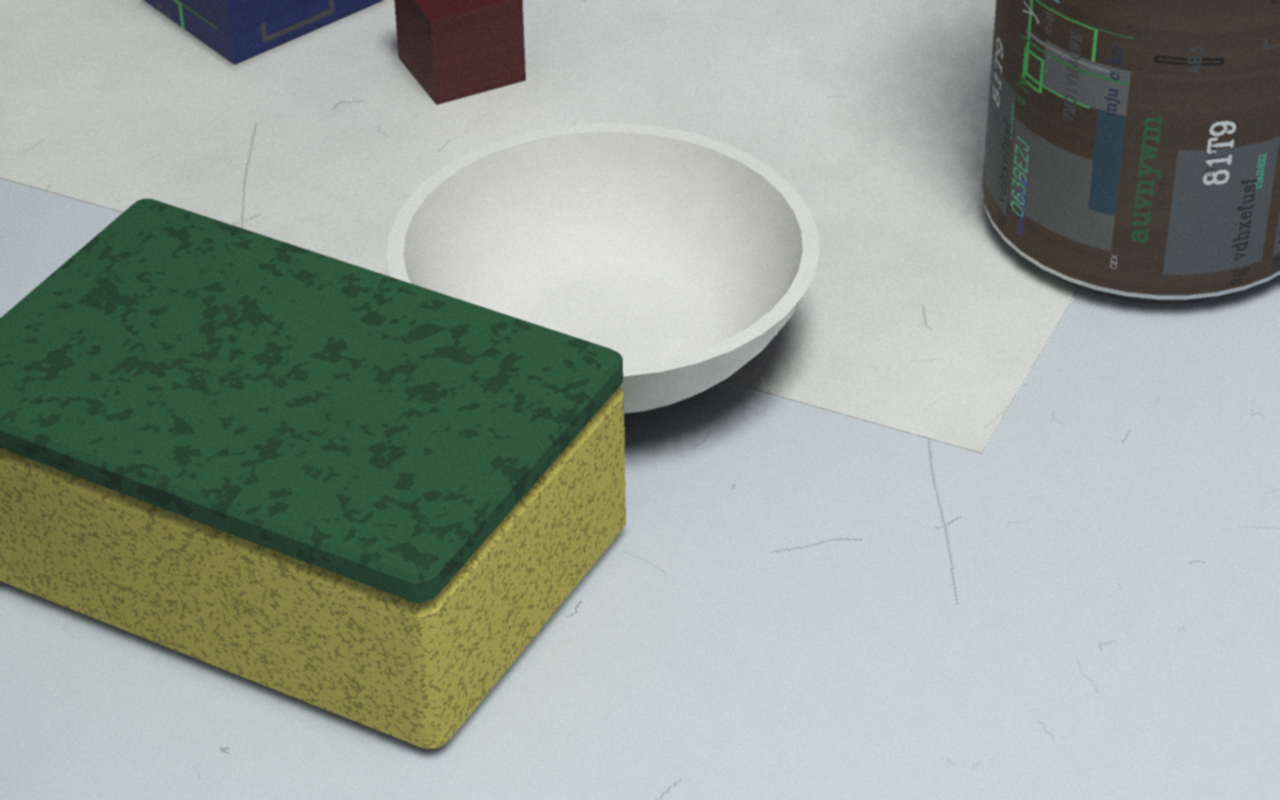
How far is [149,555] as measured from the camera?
479 mm

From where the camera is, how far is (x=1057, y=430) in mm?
536

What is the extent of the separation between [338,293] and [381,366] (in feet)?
0.07

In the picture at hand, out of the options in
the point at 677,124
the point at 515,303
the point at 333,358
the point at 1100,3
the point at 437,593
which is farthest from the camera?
the point at 677,124

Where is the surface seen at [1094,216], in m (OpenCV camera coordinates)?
(0.084, -0.034, 0.552)

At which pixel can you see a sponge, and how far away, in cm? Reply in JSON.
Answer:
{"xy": [302, 466], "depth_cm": 47.0}

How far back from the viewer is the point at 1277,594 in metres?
0.50

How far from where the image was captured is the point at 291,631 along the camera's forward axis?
47.2 cm

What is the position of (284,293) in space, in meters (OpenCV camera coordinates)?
(-0.060, -0.018, 0.506)

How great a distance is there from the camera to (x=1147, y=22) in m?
0.52

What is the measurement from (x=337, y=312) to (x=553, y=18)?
0.16 metres

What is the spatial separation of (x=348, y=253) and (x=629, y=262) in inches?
2.20

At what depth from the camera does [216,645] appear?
0.48 metres

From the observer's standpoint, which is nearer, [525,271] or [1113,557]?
[1113,557]

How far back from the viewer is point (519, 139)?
0.57 meters

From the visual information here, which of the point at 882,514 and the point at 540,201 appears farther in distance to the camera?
the point at 540,201

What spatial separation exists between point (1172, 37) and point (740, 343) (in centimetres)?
9.4

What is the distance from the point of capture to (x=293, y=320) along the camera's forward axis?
500 millimetres
